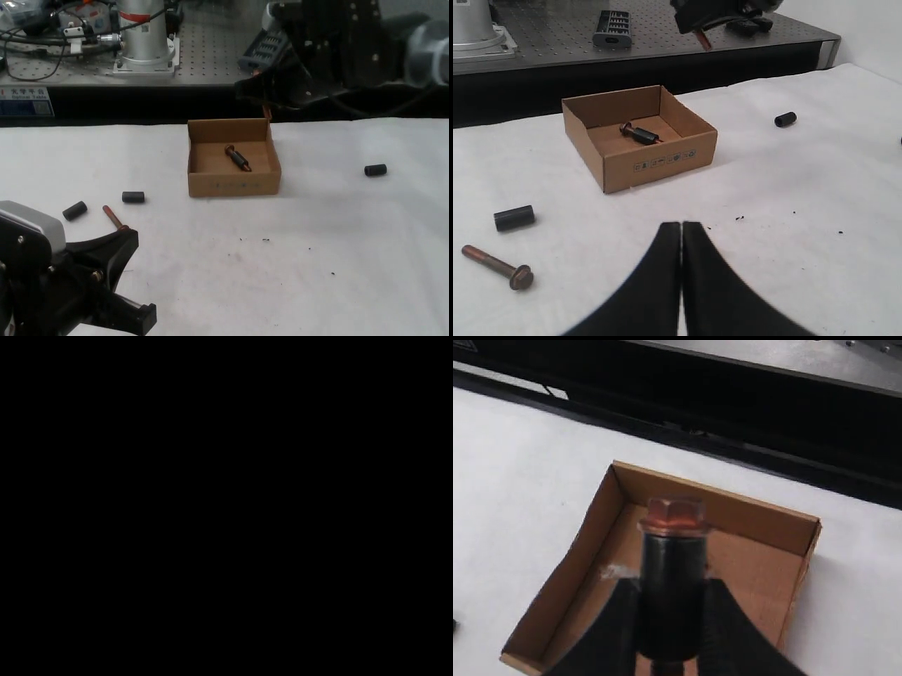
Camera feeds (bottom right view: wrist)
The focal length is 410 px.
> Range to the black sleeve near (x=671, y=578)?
It's about 10.6cm away.
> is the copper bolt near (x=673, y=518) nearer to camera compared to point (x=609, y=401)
Yes.
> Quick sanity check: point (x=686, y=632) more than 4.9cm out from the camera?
Yes.
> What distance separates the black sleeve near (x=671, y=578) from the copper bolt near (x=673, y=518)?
1.6cm
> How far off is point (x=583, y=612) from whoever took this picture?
The camera is 28.5cm from point (x=583, y=612).
